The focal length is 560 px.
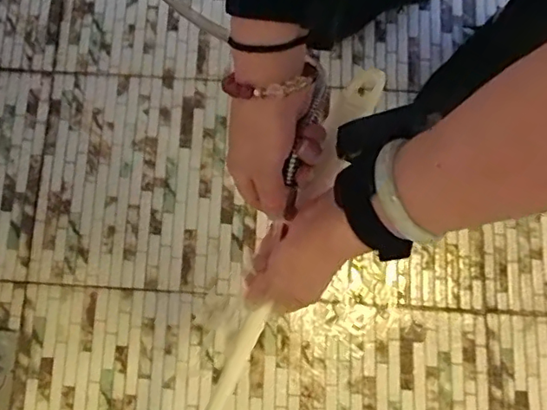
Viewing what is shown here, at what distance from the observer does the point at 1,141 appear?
0.729 m

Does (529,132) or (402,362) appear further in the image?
(402,362)

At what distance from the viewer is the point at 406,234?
36.5 centimetres

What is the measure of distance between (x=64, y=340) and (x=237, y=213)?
283mm

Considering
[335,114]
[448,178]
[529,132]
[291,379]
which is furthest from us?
[291,379]

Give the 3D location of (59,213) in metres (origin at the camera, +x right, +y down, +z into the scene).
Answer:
(-0.293, 0.012, 0.722)

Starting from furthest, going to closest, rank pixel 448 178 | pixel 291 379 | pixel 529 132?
pixel 291 379, pixel 448 178, pixel 529 132

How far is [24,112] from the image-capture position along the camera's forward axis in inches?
29.32

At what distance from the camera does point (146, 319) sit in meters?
0.712

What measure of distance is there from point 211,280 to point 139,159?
193mm

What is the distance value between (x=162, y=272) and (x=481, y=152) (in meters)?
0.501

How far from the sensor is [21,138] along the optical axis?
735 millimetres

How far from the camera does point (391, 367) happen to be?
0.741m

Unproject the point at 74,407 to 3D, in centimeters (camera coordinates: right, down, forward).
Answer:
(-25.5, 25.9, 67.9)

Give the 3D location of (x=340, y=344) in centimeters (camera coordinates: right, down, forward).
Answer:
(8.2, 18.1, 74.4)

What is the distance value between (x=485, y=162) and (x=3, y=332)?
2.041ft

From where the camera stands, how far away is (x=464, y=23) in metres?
0.863

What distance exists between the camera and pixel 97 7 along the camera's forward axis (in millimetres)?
789

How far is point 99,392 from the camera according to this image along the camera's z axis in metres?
0.687

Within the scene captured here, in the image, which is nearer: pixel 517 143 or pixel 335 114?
pixel 517 143

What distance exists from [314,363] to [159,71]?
0.453 meters

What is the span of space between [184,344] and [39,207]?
0.269 m

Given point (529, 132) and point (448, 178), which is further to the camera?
point (448, 178)
